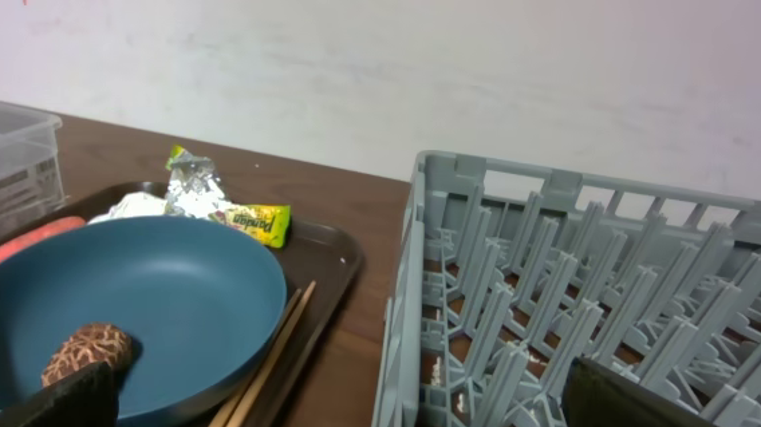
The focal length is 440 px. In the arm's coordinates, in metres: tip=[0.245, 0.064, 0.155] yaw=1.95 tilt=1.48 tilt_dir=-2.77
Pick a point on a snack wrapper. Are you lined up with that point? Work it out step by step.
Snack wrapper: at (196, 200)
Spot straight below the gripper: below the picture
Gap right in the picture ≈ -0.143 m
Gap up in the picture ≈ 0.340 m
Picture right, in the arm's axes = (cos(yaw), sin(yaw)) = (cos(1.95), sin(1.95)) = (-0.370, 0.929)
Picture up, in the arm's axes = (-sin(yaw), cos(yaw)) = (-0.929, -0.370)
Move = gap right * picture right + gap up * picture up = -0.143 * (-0.370, 0.929) + 0.340 * (-0.929, -0.370) = (-0.263, -0.259) m
New position = tip + move = (0.245, 0.064) + (-0.263, -0.259) = (-0.018, -0.195) m
Distance to move = sqrt((-0.263)^2 + (-0.259)^2) = 0.369 m
Lined up (within 0.02 m)? 0.369 >= 0.02, so no
